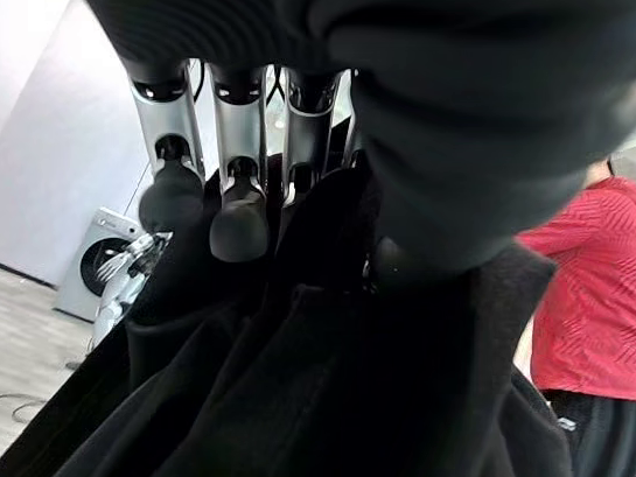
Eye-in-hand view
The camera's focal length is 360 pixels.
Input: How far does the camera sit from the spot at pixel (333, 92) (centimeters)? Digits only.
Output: 11.1
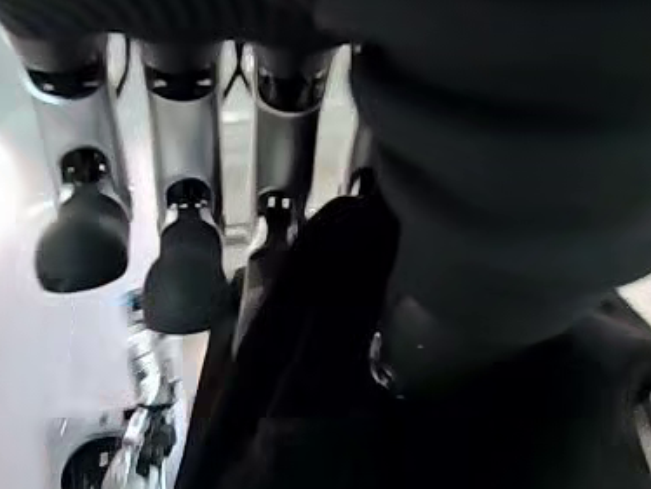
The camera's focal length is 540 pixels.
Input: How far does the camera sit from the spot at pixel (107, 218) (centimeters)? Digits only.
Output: 12.1
